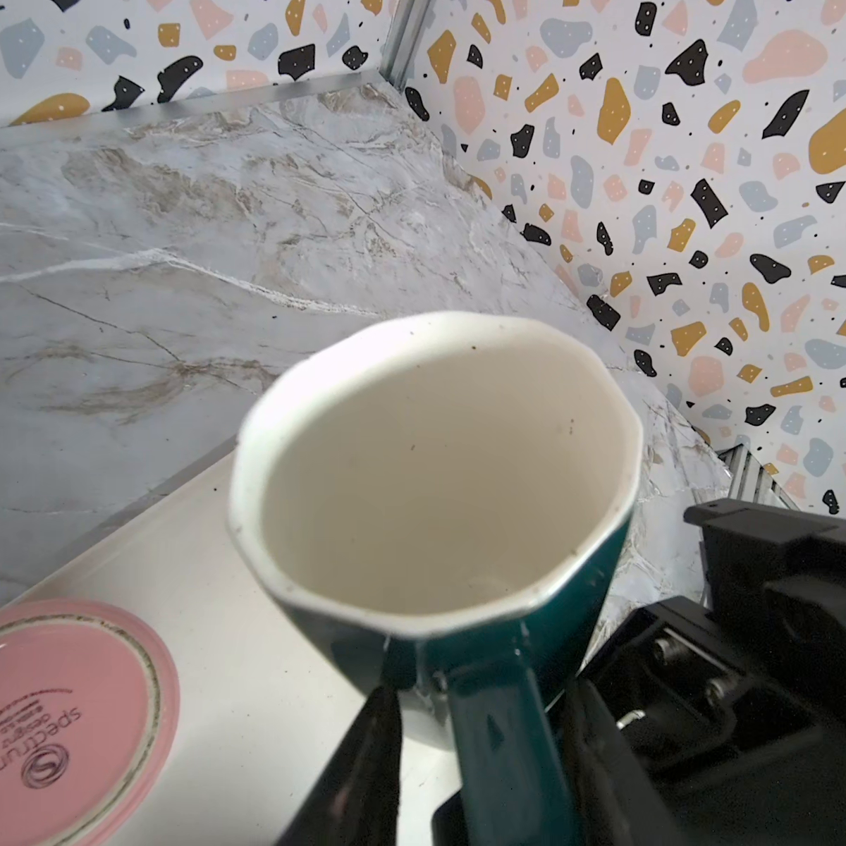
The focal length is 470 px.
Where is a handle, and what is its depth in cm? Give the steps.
Pixel: (517, 794)
Endpoints: (459, 763), (554, 745)
Size in the image = √((554 - 459)² + (763 - 745)²) = 97 px
Actual size ≈ 1.5 cm
Depth = focal length · actual size / size in the image = 470 · 1.5 / 97 = 7.3 cm
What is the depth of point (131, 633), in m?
0.188
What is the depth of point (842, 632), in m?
0.085
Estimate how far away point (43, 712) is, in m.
0.169
